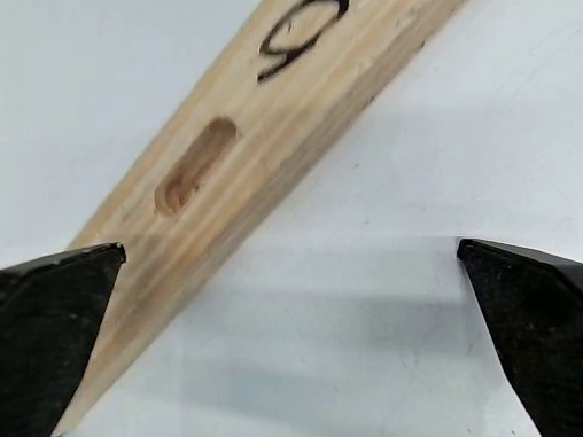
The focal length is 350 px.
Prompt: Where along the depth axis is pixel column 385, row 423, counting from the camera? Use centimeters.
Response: 10.0 cm

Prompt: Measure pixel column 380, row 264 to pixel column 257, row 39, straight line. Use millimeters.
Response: 75 mm

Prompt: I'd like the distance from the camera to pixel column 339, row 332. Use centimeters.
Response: 10.6 cm

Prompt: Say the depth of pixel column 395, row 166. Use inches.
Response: 4.2 in

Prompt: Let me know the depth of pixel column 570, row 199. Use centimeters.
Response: 9.4 cm

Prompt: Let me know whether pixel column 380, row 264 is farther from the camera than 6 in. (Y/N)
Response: N

